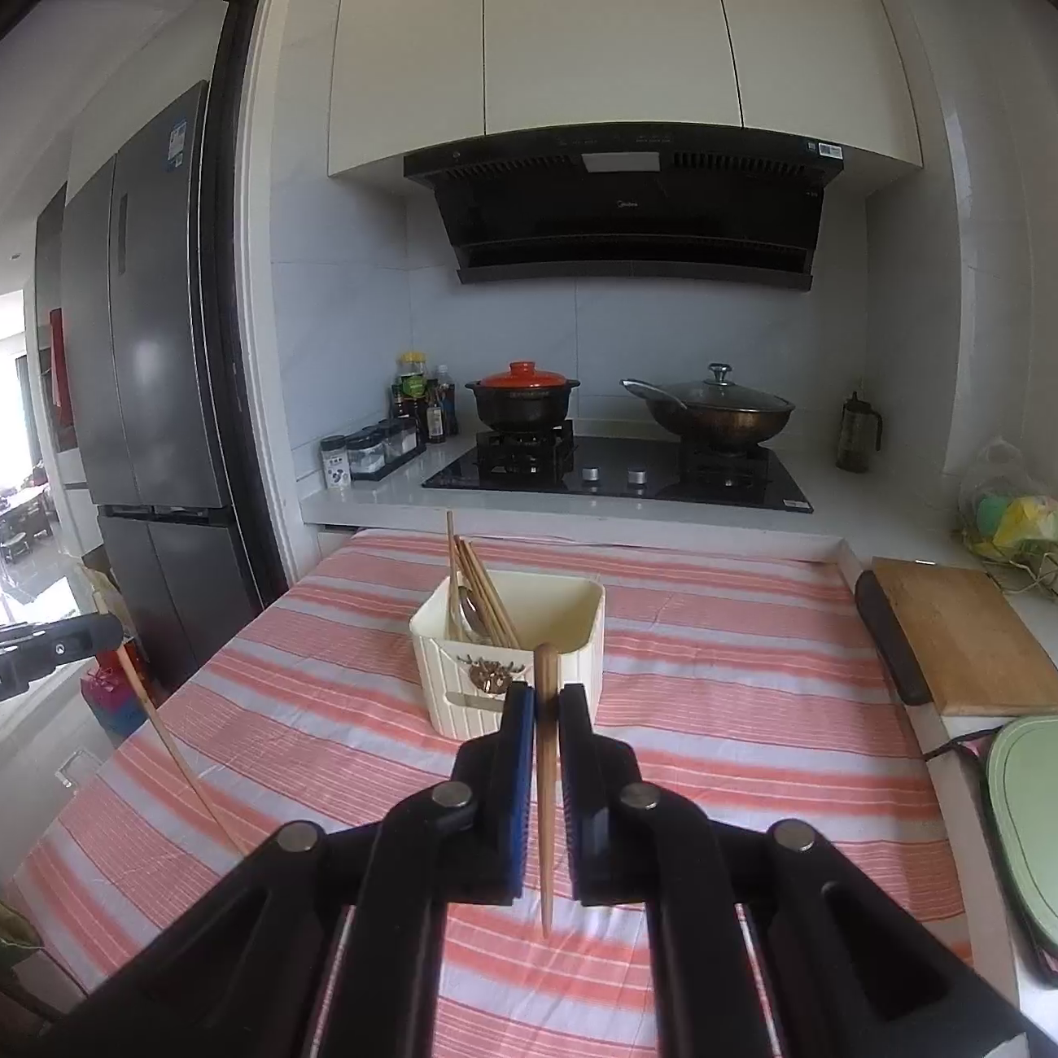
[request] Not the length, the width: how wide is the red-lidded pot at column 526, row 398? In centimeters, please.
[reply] 20 centimeters.
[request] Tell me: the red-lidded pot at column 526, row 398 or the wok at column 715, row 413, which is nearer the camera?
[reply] The wok.
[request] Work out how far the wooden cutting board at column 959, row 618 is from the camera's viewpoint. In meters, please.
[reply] 0.45 meters.
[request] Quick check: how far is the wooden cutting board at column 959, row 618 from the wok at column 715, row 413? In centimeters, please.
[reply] 56 centimeters.
